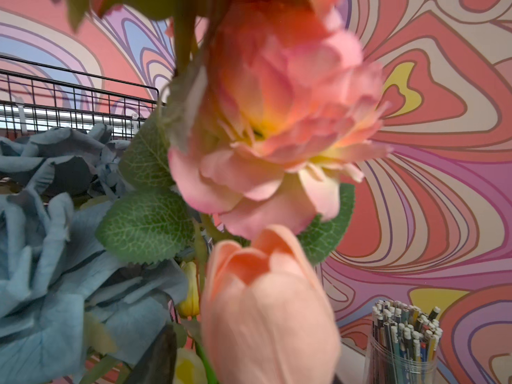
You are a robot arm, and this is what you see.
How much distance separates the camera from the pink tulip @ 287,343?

5.8 centimeters

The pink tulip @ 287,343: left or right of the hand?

Right

